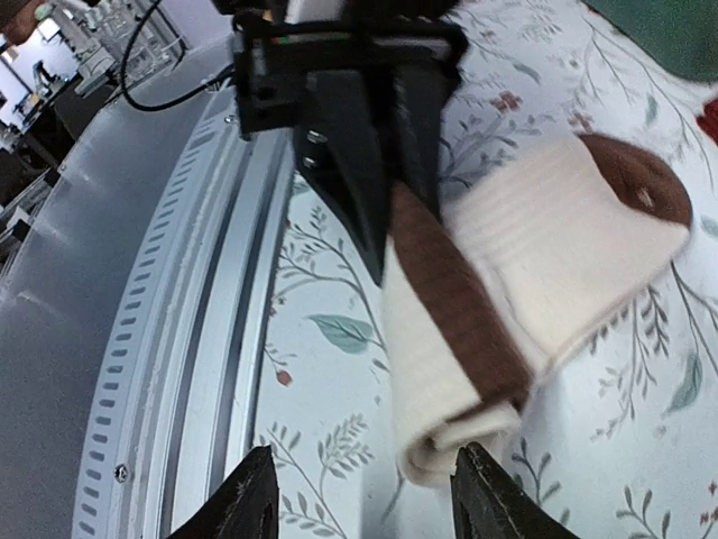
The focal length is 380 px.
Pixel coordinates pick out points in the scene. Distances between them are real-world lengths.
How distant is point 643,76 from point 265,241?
0.832ft

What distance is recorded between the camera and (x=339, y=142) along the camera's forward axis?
126 millimetres

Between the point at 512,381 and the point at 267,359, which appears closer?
the point at 512,381

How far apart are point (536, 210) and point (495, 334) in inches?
2.77

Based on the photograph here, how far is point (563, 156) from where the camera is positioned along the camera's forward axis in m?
0.150

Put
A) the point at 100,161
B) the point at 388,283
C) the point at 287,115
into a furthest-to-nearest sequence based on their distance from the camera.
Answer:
the point at 100,161 → the point at 287,115 → the point at 388,283

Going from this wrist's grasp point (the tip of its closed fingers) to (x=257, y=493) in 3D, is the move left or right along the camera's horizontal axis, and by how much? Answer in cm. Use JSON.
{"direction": "left", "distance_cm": 2.6}

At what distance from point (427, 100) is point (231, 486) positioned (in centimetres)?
13.8

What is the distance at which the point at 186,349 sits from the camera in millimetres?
184

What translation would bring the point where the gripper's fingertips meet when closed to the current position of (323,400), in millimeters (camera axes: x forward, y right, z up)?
(51, -16, 0)

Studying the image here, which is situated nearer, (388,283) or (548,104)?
(388,283)

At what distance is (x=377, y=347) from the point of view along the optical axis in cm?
14.9

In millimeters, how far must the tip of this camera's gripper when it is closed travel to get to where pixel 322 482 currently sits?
46

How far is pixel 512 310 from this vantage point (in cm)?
13.2

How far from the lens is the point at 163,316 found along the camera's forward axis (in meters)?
0.204

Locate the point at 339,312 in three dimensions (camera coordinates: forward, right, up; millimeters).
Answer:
(164, -9, -20)

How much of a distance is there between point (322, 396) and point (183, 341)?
92 mm

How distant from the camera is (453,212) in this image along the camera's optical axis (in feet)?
0.536

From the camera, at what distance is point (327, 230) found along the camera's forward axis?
193mm

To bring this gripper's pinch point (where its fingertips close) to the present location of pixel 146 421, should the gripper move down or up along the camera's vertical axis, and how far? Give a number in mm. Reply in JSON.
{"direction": "down", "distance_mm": 28}

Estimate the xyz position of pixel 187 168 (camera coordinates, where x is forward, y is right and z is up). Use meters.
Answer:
(0.289, -0.144, 0.081)

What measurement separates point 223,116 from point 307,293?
0.764ft

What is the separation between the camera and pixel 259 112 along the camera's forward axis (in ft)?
0.491

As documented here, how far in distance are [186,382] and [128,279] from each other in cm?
11.4

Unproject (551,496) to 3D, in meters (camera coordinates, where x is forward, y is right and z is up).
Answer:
(0.097, 0.061, -0.074)

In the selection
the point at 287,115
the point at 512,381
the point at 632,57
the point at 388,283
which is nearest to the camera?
the point at 512,381
